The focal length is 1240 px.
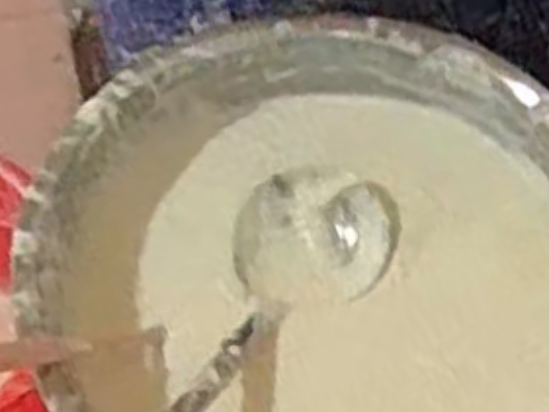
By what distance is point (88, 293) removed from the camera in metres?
0.84

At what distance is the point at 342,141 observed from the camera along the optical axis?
3.052ft

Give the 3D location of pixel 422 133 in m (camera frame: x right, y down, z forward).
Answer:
(0.111, -0.054, 0.922)

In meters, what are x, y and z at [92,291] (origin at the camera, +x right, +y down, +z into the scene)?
(-0.116, 0.056, 0.840)

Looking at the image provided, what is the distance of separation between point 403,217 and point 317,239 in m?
0.07

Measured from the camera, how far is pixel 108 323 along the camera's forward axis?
0.84 meters

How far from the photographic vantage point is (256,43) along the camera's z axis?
3.008ft

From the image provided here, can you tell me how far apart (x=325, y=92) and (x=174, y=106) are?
0.11 m

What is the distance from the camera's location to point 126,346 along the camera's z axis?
842mm

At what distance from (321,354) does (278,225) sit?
10.1cm

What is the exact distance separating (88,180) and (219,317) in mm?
128

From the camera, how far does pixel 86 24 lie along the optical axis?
1.74 meters

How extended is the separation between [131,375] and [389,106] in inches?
10.58

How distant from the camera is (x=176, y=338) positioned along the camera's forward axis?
2.811 ft

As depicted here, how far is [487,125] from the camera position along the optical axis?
2.970 ft

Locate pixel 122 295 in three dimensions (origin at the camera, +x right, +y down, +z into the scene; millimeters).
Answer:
(-99, 59, 849)

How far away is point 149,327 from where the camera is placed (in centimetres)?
85.2

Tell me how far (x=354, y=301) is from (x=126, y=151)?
0.19 m
